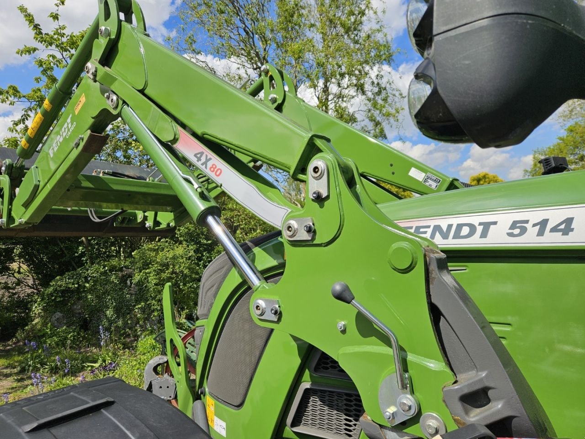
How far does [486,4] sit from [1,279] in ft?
30.6

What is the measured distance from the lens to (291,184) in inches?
192

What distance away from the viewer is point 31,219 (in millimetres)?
3002

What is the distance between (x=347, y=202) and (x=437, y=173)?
1429 millimetres

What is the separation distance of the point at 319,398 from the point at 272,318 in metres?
0.48

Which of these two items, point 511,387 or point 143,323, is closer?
point 511,387

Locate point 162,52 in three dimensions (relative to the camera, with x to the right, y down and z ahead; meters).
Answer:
(-0.56, -0.72, 1.87)

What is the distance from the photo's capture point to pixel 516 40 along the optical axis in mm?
1022

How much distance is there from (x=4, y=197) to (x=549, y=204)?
135 inches

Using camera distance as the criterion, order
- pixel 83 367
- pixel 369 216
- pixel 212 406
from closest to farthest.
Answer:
pixel 369 216, pixel 212 406, pixel 83 367

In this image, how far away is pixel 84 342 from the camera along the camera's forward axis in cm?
661

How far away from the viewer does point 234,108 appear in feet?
5.40

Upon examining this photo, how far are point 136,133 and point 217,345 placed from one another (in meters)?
1.08

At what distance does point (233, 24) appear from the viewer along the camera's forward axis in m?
13.4

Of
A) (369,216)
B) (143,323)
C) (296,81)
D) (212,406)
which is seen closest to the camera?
(369,216)

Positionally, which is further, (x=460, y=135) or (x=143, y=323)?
(x=143, y=323)

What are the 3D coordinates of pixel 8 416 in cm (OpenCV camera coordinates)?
(-97, 67, 147)

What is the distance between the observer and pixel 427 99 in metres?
1.28

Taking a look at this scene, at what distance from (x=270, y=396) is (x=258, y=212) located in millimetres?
774

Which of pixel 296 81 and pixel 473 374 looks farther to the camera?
pixel 296 81

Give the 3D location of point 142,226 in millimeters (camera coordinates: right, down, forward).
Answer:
(-1562, 74, 4508)

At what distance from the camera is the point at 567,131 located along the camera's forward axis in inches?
1003

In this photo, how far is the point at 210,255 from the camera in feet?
25.6
